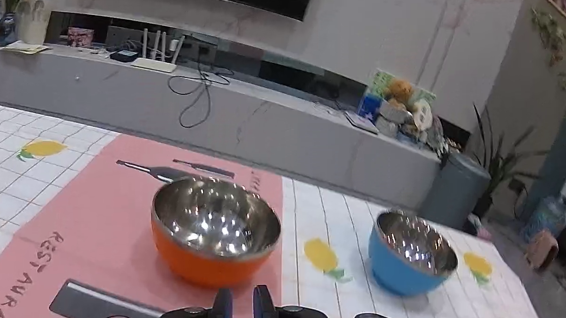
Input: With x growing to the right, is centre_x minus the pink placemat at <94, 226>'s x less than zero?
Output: No
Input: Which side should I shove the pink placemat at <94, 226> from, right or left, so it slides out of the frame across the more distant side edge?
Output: Left
